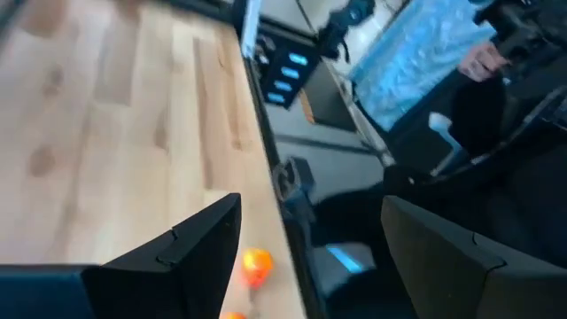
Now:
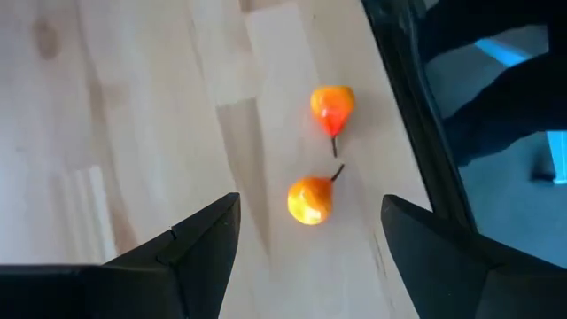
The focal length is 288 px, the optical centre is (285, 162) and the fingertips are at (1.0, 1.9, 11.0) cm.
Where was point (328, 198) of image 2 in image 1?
out of view
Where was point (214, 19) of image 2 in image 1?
[184, 187]
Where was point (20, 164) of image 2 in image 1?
out of view
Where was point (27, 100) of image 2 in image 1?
out of view
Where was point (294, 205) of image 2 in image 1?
out of view
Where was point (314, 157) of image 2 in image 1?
[238, 300]
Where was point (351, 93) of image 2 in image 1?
[270, 257]
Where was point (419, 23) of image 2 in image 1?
[311, 225]
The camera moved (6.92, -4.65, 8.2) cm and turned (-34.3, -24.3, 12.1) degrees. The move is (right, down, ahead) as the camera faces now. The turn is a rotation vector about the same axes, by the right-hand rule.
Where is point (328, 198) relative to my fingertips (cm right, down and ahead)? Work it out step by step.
Same point in image 1: out of view, so can't triangulate
Depth ≈ 18.6 cm
Right of the camera = (x - centre x) * depth / focal length = (328 - 285) * 18.6 / 288 = 2.8 cm
Down from the camera = (y - centre y) * depth / focal length = (198 - 162) * 18.6 / 288 = 2.3 cm
From the fingertips = (right, down, depth) - fingertips = (2.8, 2.3, 18.6) - (1.0, 1.9, 11.0) = (1.8, 0.4, 7.6) cm
Between the fingers? no
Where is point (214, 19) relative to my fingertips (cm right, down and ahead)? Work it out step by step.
Same point in image 1: (184, 187)
Lens distortion: small
Corrected for the turn = (184, 187) rotated by (34.3, 24.3, -12.1) degrees = (297, 12)
Shift in x = 297 - 214 = 83 px
Pixels from centre = 297 - 285 = 12 px
Depth = (focal length * move right - pixels from centre * move ahead) / shift = (288 * 6.92 - 12 * 8.2) / 83 = (1992.96 - 98.4) / 83 = 1894.56 / 83 = 22.8 cm
Right of the camera = (x - centre x) * depth / focal length = (214 - 285) * 22.8 / 288 = -5.6 cm
Down from the camera = (y - centre y) * depth / focal length = (19 - 162) * 22.8 / 288 = -11.3 cm
From the fingertips = (right, down, depth) - fingertips = (-5.6, -11.3, 22.8) - (1.0, 1.9, 11.0) = (-6.6, -13.2, 11.8) cm
Between the fingers? no
